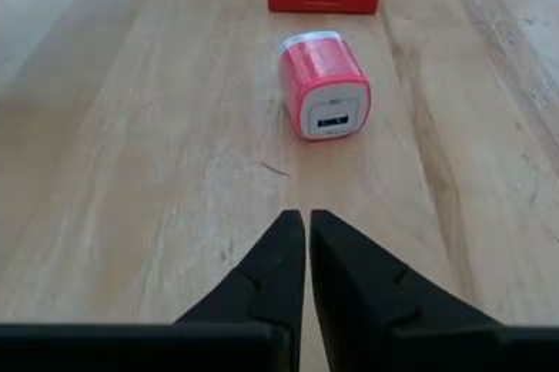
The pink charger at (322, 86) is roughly 3 centimetres across.
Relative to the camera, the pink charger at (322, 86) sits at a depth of 17 centimetres.
